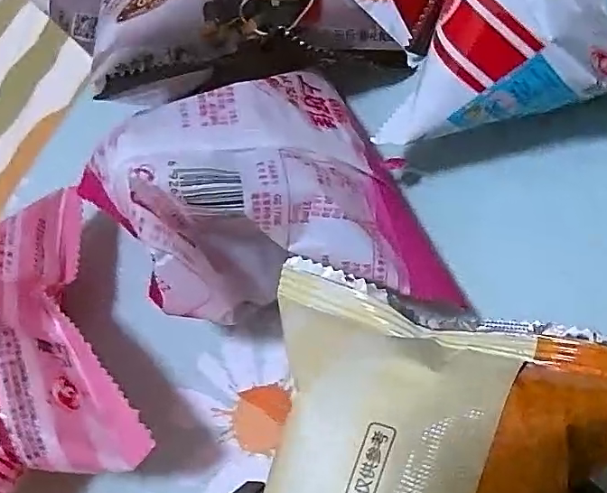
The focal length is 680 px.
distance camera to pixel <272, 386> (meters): 0.19
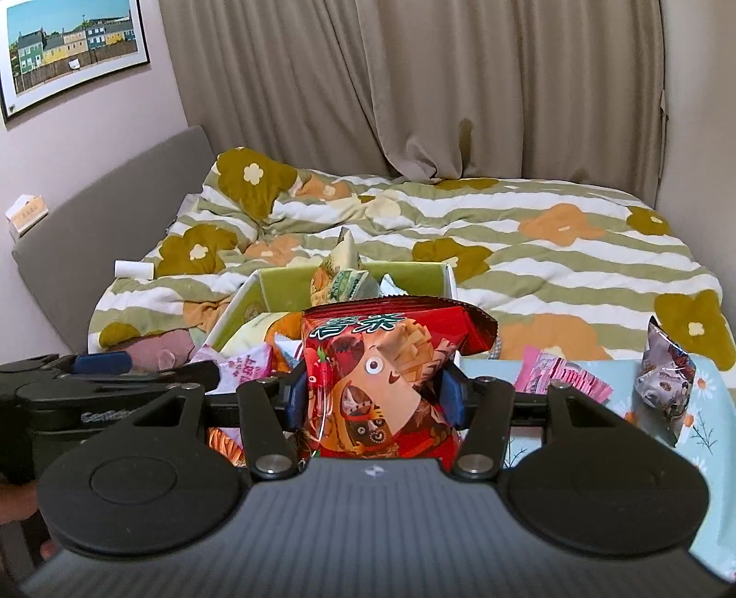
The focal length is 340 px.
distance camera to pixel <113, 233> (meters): 0.92
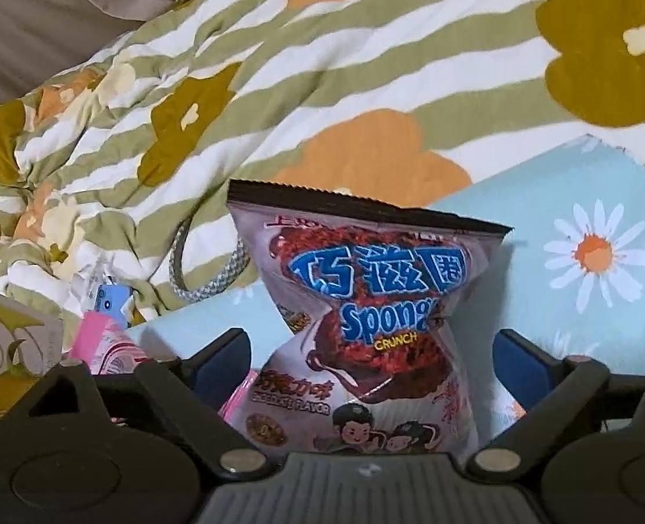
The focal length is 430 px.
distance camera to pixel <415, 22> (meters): 0.52
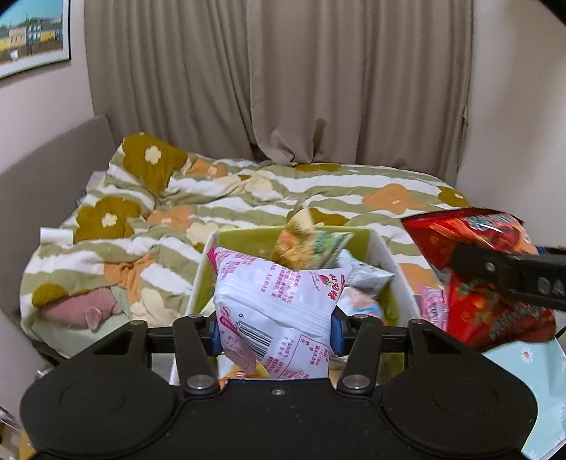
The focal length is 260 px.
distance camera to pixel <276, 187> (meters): 1.06
